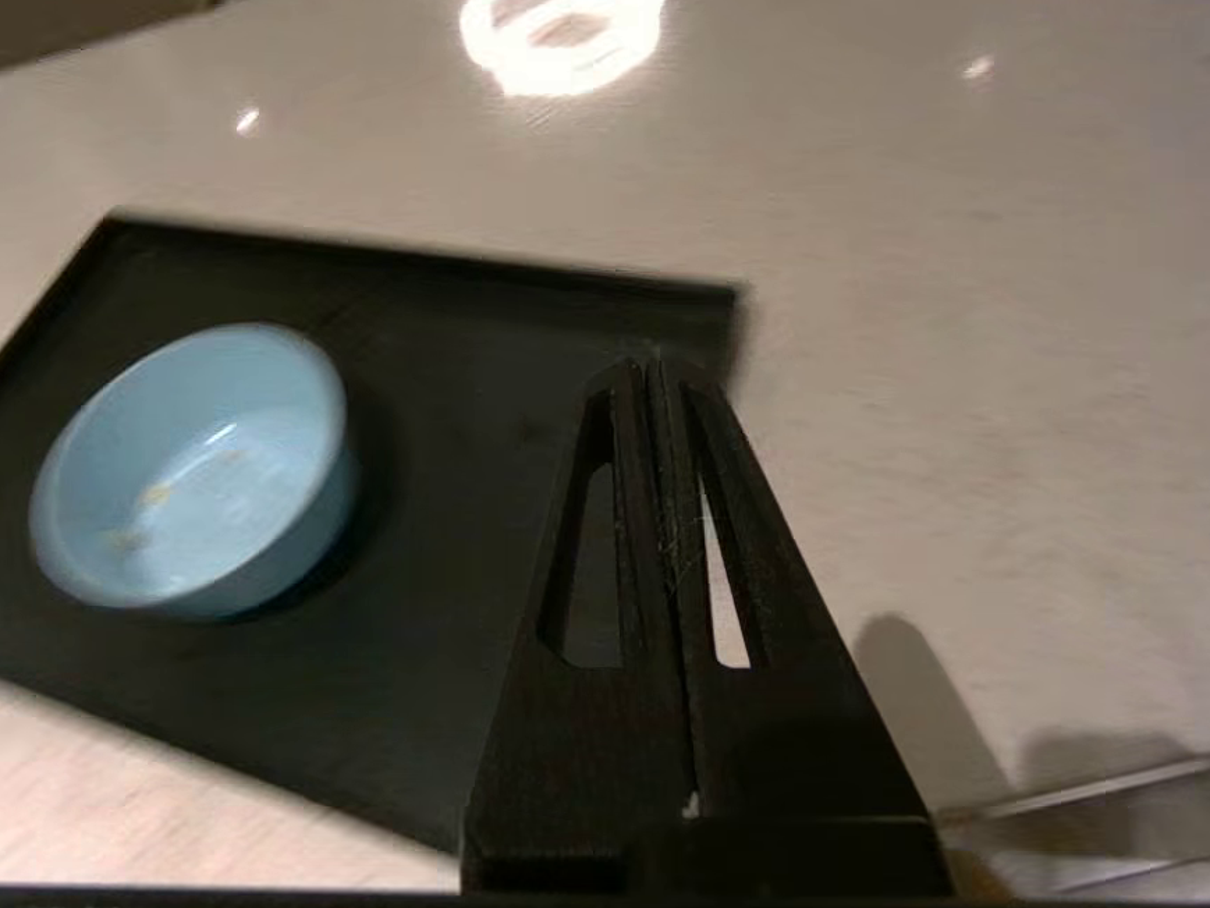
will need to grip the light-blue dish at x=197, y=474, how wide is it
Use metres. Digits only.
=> 0.13
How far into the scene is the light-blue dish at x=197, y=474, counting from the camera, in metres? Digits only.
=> 0.40
